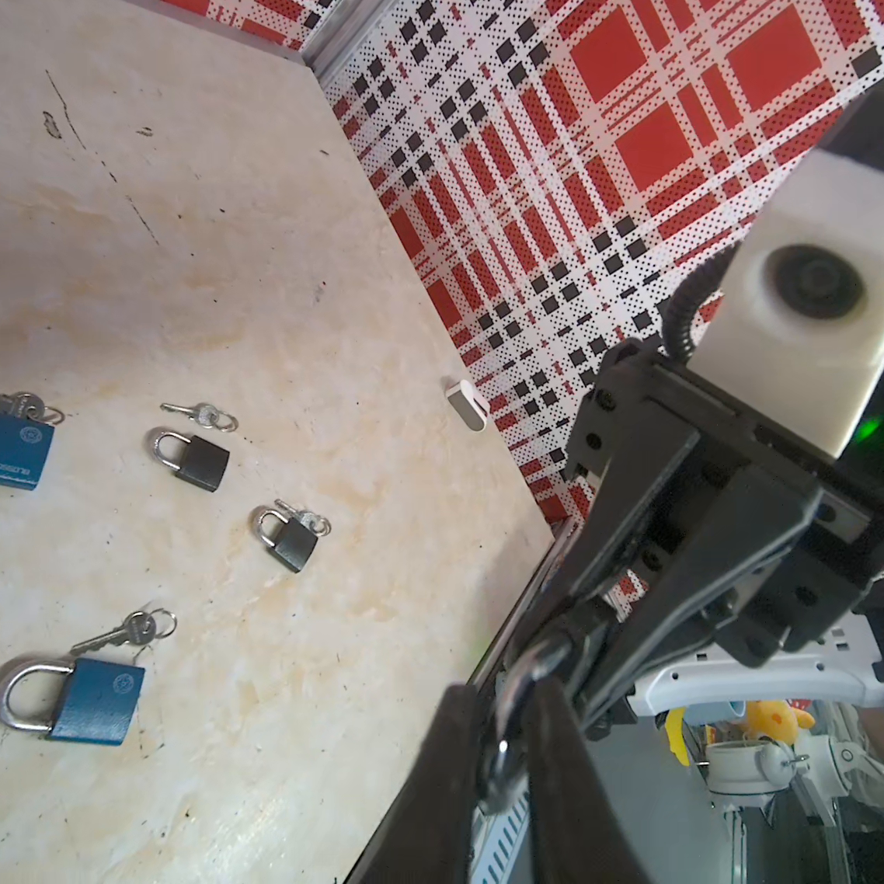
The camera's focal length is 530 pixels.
the lock at [5, 451] sideways distance from gripper: left: 27.5 cm
the padlock at [99, 691] left-right offset from the jaws: left: 21.8 cm
forward reach from fingertips to the padlock at [99, 691]: 13.4 cm
the lock at [5, 451] approach depth from fingertips: 19.6 cm
